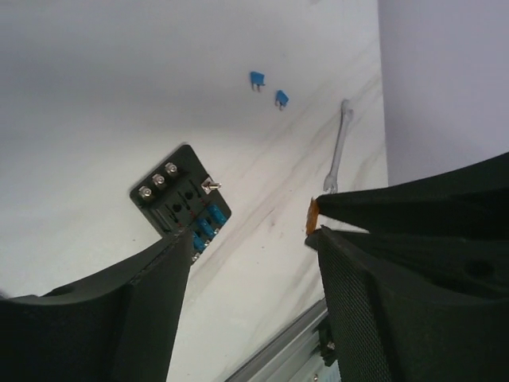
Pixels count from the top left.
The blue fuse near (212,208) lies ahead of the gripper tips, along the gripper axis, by eight centimetres.
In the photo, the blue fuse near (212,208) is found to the left of the gripper.
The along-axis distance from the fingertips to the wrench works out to thirty-four centimetres.
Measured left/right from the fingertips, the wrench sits sixteen centimetres right.
